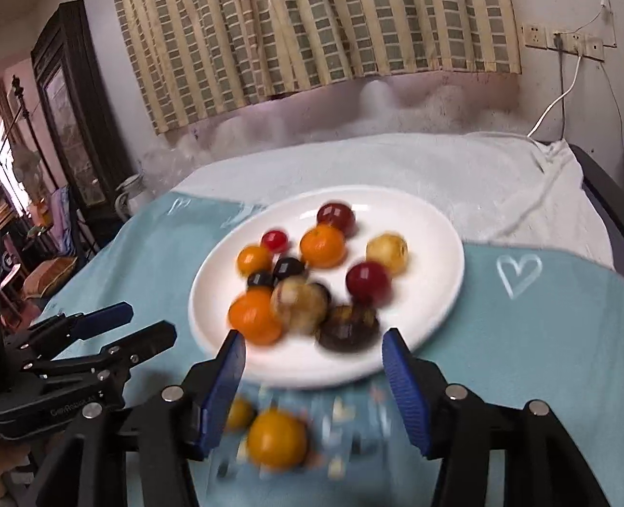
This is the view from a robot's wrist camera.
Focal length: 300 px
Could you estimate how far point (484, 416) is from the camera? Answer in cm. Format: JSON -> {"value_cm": 5.9}
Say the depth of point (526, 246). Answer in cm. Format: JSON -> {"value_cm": 22.0}
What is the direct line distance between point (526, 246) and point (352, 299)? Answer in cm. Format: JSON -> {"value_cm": 17.0}
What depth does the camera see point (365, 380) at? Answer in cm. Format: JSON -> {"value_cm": 19.3}
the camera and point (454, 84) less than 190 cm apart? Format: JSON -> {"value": true}
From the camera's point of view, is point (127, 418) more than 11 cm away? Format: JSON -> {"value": false}
